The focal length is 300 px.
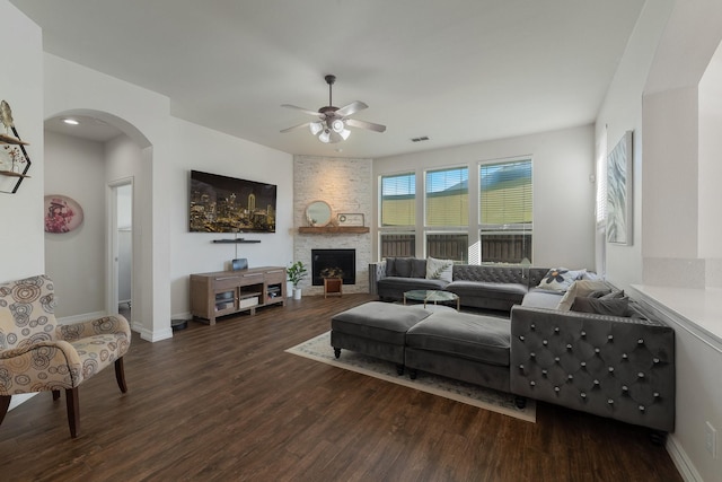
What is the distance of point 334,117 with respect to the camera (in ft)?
10.5

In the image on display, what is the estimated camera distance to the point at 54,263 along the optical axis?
4254mm

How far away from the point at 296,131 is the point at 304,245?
7.93 ft

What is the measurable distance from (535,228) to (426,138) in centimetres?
245

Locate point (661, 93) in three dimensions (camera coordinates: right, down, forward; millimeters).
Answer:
(2117, -1041, 2145)

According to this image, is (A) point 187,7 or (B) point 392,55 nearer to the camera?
(A) point 187,7

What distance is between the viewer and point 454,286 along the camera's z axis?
17.0 feet

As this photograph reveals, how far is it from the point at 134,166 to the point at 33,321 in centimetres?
264

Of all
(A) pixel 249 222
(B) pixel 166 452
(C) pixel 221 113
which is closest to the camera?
(B) pixel 166 452

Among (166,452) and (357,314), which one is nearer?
(166,452)

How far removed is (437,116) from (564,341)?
136 inches

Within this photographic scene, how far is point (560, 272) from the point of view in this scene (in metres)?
4.54

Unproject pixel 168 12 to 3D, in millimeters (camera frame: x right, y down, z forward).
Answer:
(-1477, -1750, 2338)

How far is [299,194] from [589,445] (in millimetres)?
5780

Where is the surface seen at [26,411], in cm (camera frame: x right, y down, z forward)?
(-241, 123, 219)

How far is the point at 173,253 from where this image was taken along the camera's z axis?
444 cm

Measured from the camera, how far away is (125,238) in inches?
214

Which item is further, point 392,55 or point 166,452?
point 392,55

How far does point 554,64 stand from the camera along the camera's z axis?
10.0 ft

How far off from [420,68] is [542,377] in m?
2.96

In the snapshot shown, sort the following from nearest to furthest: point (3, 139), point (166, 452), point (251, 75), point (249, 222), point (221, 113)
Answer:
point (166, 452) → point (3, 139) → point (251, 75) → point (221, 113) → point (249, 222)

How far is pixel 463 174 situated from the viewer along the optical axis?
596 cm

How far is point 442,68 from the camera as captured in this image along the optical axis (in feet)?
10.2
